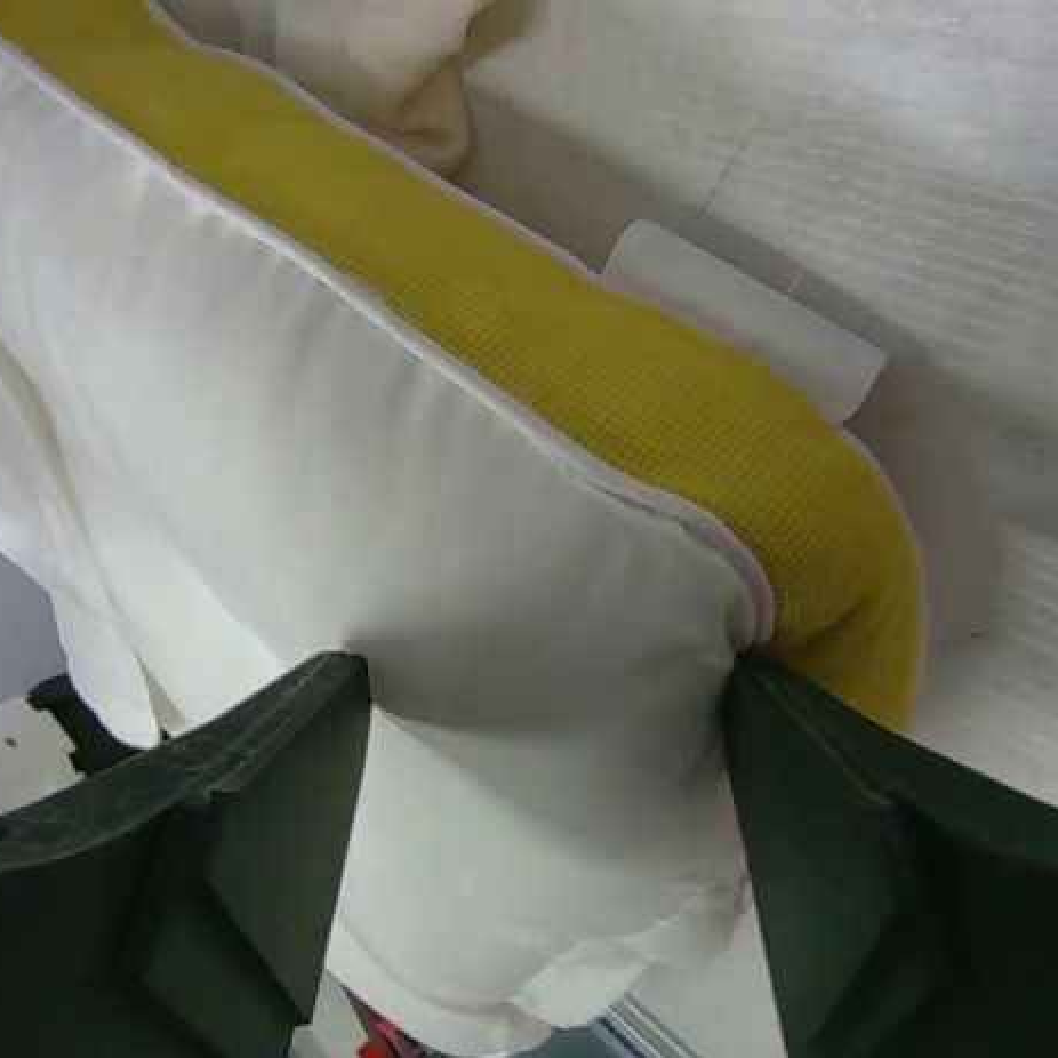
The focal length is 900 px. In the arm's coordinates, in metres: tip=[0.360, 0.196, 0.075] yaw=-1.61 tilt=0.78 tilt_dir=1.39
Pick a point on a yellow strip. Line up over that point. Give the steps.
Yellow strip: pixel (620, 389)
Where the gripper would land: (528, 658)
Offset right in the image ≈ 0.001 m
Offset up in the image ≈ 0.045 m
Image right, in the arm's axes = (cos(yaw), sin(yaw)) = (cos(-1.61), sin(-1.61)) = (-0.039, -0.999)
Image up, in the arm's axes = (-sin(yaw), cos(yaw)) = (0.999, -0.039)
Move = offset right × image right + offset up × image up = 0.001 × (-0.039, -0.999) + 0.045 × (0.999, -0.039) = (0.045, -0.003) m
Target = tip + move = (0.360, 0.196) + (0.045, -0.003) = (0.405, 0.193) m
Length of the move = √(0.045² + (-0.003)²) = 0.045 m
Lined up before moving (within 0.02 m)? 0.045 ≥ 0.02, so no
